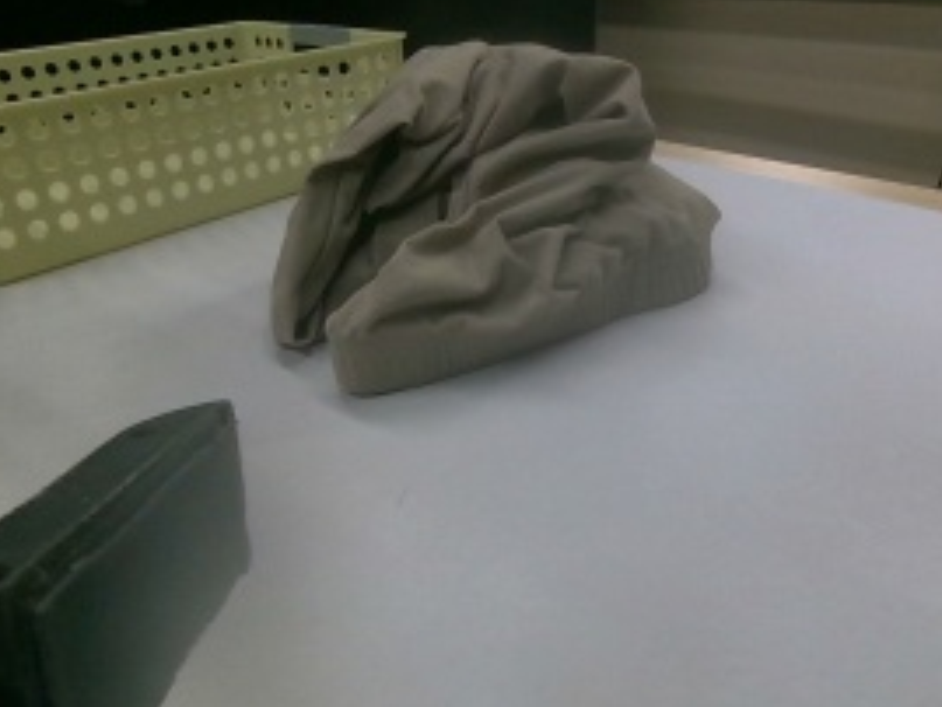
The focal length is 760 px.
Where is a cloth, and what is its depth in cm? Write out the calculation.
Pixel: (495, 225)
Edges: (279, 266), (654, 141)
Span in pixels = √((654 − 279)² + (266 − 141)²) = 395 px
Physical span ≈ 15.4 cm
Distance = focal length × physical span ÷ span in pixels = 760 × 15.4 ÷ 395 = 29.6 cm
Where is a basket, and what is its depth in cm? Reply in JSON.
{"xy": [71, 148], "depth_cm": 36.7}
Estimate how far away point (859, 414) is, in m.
0.252
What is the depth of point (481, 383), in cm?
27.8
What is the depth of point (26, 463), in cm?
24.9
